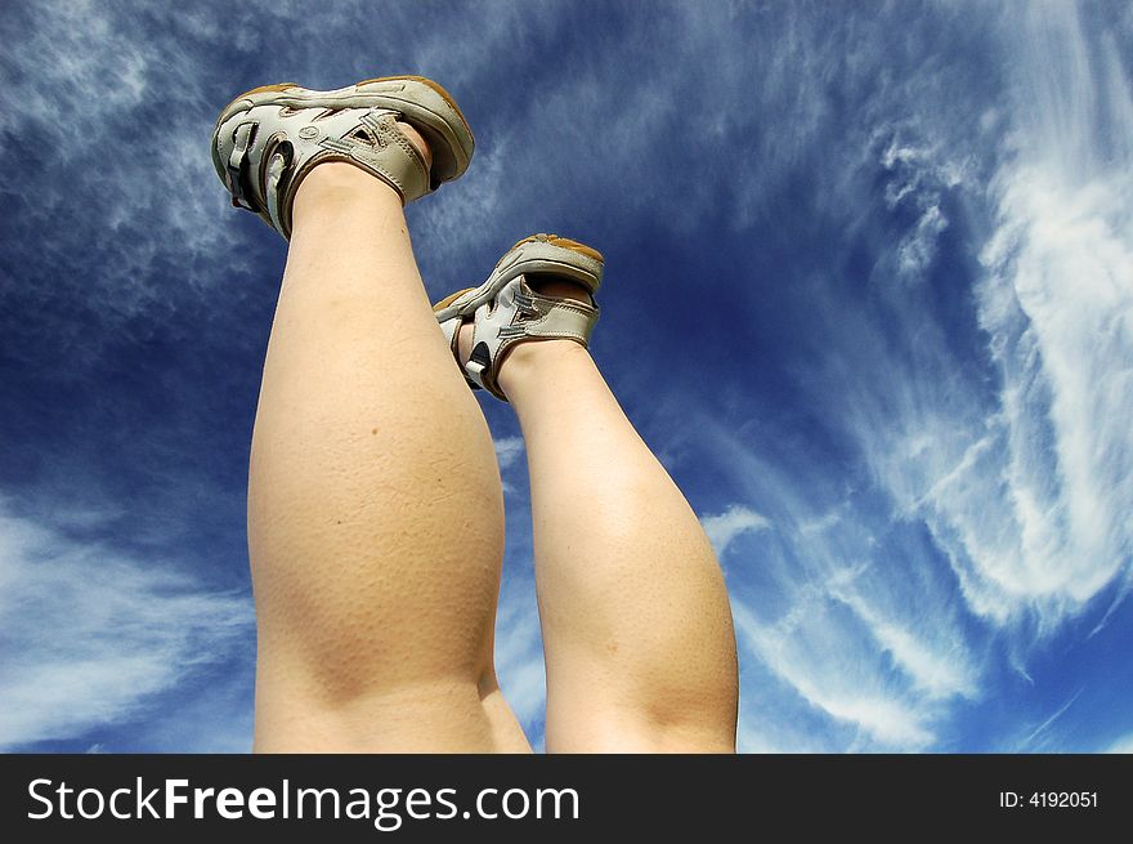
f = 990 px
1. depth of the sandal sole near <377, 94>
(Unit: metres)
Approximately 0.863 m
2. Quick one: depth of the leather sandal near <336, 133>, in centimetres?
Approximately 82.1 cm
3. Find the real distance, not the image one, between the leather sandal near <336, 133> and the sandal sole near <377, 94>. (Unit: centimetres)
Approximately 6.8 cm
